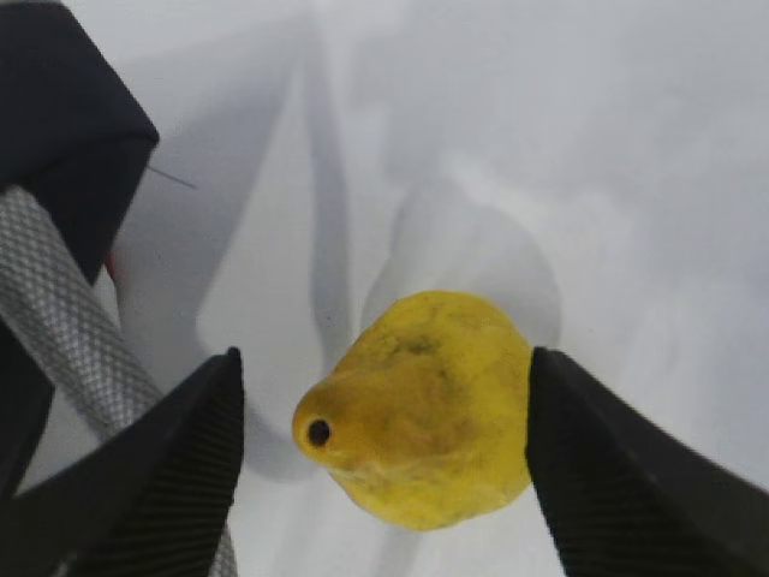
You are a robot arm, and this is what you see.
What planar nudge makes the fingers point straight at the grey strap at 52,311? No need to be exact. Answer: 6 centimeters to the left / 2 centimeters up
